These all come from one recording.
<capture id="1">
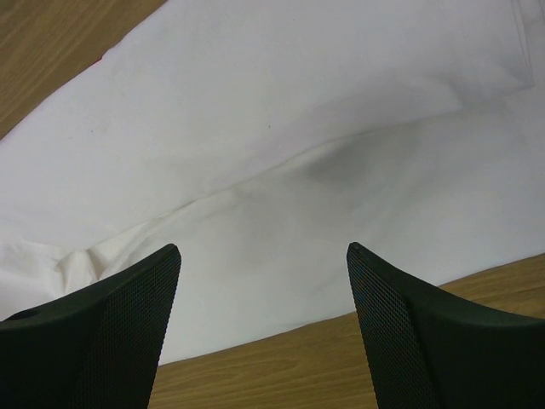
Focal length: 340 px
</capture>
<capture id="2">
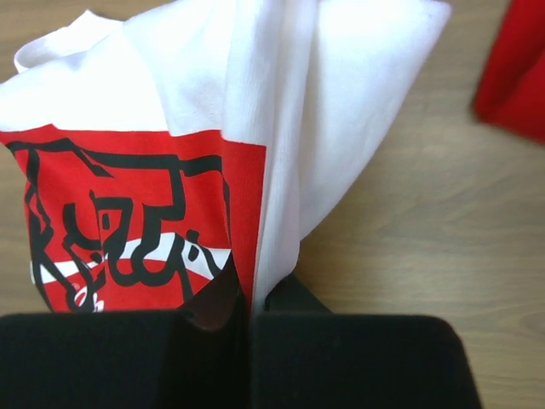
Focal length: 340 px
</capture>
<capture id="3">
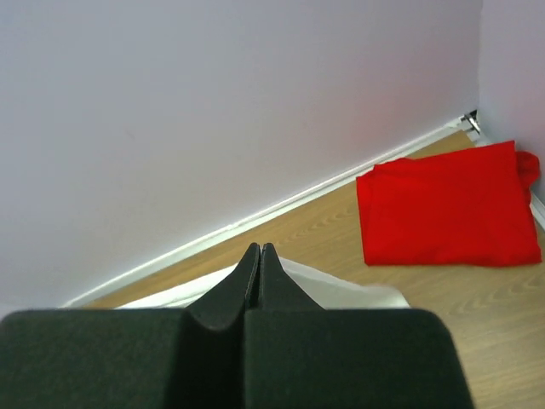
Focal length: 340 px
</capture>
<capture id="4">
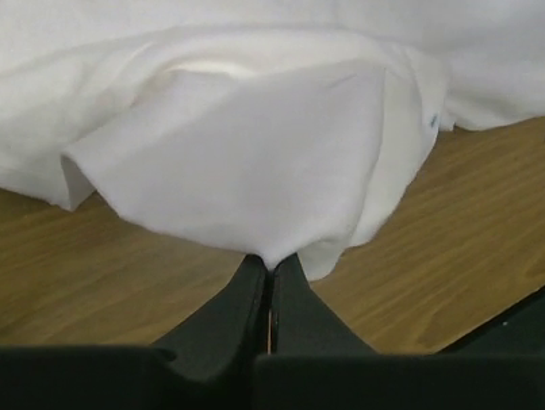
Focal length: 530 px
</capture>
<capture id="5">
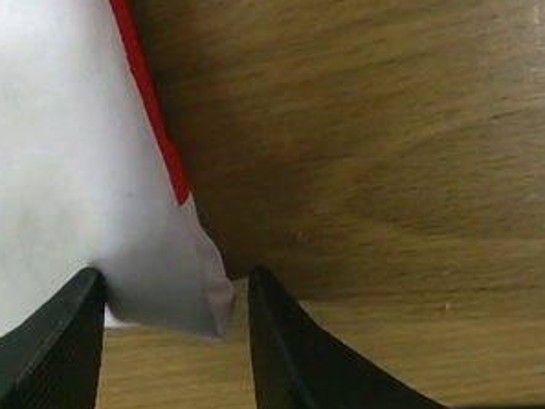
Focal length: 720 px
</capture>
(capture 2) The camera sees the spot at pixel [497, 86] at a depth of one hundred seventy millimetres.
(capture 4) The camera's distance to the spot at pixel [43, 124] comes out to two hundred thirteen millimetres.
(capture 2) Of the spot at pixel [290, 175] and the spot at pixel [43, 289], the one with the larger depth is the spot at pixel [43, 289].
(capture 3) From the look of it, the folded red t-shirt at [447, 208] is five hundred forty-three millimetres from the camera.
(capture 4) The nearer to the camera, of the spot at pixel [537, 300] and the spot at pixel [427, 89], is the spot at pixel [427, 89].
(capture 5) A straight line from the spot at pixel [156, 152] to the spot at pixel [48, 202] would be twenty-five millimetres long.
